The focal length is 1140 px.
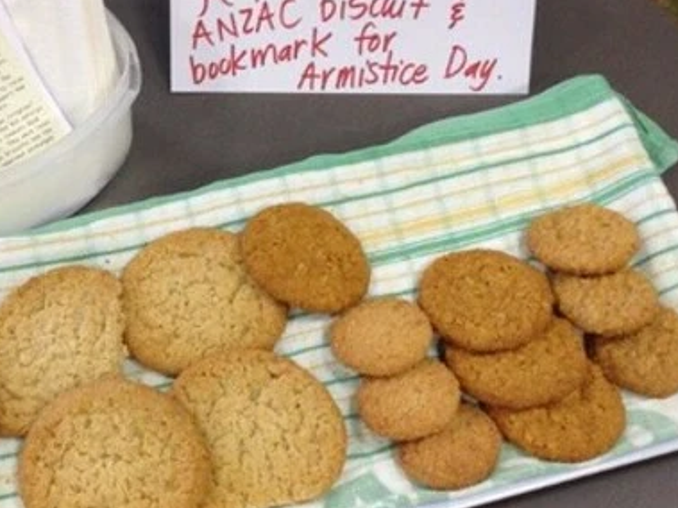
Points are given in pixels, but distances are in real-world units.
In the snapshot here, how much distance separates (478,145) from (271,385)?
0.83ft

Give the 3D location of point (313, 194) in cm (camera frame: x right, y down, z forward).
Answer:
(-2, -4, 82)

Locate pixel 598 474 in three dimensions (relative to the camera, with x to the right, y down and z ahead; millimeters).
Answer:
(163, 139, 724)

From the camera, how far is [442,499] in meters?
0.69

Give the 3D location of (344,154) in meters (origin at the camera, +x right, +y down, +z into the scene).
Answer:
(0.00, -0.07, 0.84)

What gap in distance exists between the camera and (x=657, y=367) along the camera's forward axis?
2.37 feet

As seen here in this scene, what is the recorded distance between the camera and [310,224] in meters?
0.77

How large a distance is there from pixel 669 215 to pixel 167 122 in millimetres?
380

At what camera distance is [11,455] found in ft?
2.27

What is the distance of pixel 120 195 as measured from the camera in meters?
0.84

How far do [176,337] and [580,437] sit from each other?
26 cm

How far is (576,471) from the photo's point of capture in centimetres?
71

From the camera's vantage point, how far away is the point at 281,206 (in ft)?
2.56

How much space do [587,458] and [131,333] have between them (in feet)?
0.97

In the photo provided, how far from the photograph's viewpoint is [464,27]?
87 cm

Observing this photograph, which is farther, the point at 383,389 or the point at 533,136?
the point at 533,136

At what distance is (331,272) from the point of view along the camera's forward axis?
0.75 metres

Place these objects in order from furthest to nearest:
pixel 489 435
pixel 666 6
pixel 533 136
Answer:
pixel 666 6 → pixel 533 136 → pixel 489 435

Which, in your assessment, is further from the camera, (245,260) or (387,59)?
(387,59)

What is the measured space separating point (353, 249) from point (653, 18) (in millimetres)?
360

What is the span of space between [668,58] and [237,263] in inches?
16.0

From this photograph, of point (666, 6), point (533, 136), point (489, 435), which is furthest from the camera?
point (666, 6)
